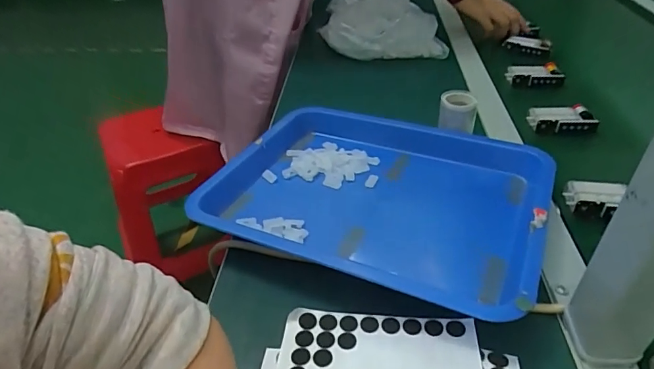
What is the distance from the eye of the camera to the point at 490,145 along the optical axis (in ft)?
1.69

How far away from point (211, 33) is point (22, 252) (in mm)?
794

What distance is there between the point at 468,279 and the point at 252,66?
58.3 cm

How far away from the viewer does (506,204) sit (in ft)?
1.54

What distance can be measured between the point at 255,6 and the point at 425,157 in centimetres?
46.5

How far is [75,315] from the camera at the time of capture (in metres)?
0.22

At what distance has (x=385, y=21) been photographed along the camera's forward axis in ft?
2.93

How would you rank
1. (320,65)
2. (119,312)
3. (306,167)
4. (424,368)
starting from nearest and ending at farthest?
(119,312)
(424,368)
(306,167)
(320,65)

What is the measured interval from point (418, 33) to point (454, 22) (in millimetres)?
178

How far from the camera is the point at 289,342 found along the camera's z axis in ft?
1.16

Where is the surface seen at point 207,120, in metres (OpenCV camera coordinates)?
(-0.288, -0.153, 1.073)

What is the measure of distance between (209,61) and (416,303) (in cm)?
78.4

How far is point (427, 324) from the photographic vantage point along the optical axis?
0.36 meters

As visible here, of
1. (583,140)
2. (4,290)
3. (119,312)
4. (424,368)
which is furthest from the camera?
(583,140)

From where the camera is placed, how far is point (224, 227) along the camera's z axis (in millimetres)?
417

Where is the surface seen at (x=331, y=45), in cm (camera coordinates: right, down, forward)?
(0.8, -24.9, 79.7)

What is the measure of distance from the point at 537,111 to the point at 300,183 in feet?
1.11

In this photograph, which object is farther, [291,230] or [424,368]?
[291,230]

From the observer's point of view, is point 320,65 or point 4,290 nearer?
point 4,290

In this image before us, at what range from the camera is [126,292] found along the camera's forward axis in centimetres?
25.4

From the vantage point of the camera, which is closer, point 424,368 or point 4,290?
point 4,290

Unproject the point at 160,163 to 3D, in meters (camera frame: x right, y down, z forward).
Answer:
(-0.429, -0.055, 1.147)

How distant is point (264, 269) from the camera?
0.42m
